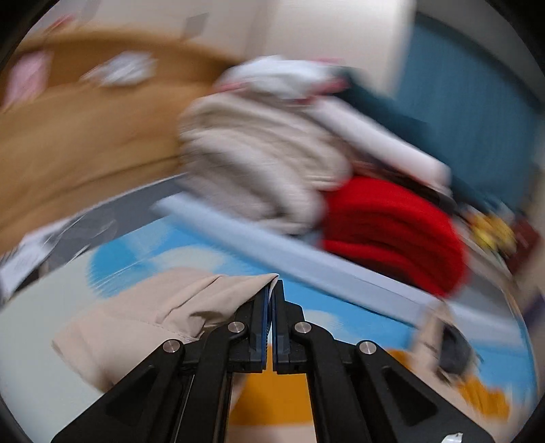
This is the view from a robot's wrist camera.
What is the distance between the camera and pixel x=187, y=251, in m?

0.486 metres

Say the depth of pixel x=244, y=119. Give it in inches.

24.4 inches

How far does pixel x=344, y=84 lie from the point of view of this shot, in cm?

56.7 centimetres

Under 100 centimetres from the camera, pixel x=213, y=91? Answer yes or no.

yes

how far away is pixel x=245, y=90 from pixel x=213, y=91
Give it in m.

0.252 metres

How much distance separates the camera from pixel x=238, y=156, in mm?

608 millimetres

